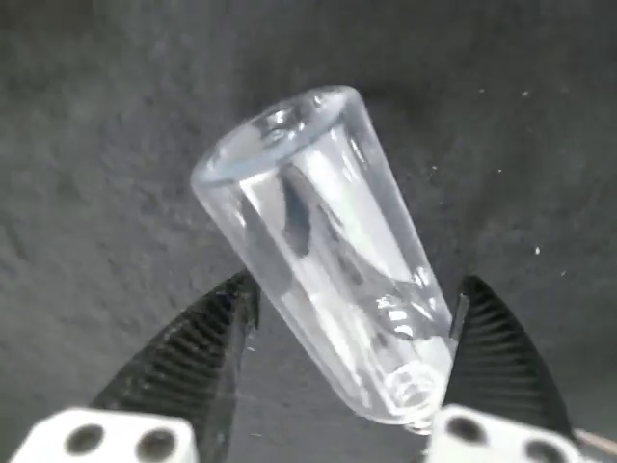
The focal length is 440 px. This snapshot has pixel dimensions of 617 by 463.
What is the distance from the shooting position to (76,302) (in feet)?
0.504

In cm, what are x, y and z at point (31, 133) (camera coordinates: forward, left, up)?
(12.3, 7.6, 2.6)

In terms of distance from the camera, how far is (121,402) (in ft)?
0.272

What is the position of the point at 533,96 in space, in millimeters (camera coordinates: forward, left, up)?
(113, -59, 34)

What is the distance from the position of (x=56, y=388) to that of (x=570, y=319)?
196 mm

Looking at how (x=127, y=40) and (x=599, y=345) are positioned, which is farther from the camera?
(x=599, y=345)

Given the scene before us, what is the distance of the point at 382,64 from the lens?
0.362 ft

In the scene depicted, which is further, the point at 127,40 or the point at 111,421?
the point at 127,40

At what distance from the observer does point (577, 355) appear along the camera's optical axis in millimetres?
157

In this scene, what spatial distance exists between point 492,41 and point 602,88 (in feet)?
0.104

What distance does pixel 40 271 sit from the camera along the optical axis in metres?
0.148

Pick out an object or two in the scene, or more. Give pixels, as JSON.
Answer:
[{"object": "topless clear bottle", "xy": [318, 242]}]

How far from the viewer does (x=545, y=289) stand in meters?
0.143

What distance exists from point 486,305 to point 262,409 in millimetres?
107

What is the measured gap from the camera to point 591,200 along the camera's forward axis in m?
0.127

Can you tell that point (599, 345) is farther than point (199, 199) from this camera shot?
Yes

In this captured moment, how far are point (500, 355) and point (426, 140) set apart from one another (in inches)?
2.30

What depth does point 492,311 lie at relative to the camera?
0.108 m
